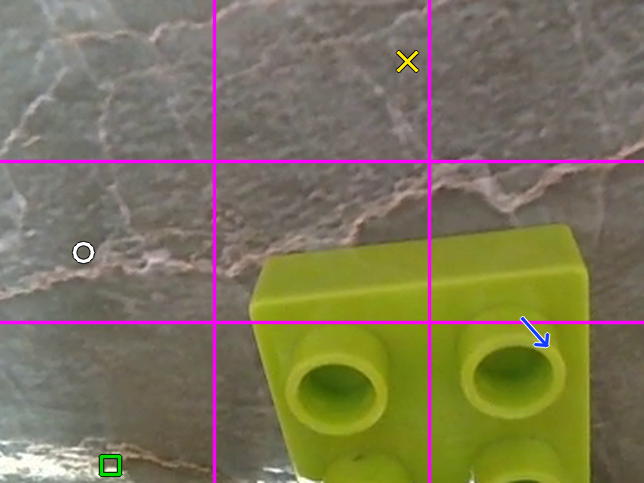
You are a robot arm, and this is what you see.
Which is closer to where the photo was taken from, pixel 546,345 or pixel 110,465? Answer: Of pixel 546,345 and pixel 110,465, the one in front from the camera's view is pixel 546,345.
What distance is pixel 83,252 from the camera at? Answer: The estimated depth of pixel 83,252 from the camera is 77 mm.
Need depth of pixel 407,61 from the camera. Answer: As far as I can tell, pixel 407,61 is 65 mm from the camera.
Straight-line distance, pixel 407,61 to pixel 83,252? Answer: The distance of pixel 407,61 from pixel 83,252 is about 39 mm.
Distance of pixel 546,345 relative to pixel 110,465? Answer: The vector from pixel 110,465 to pixel 546,345 has a length of 58 mm.
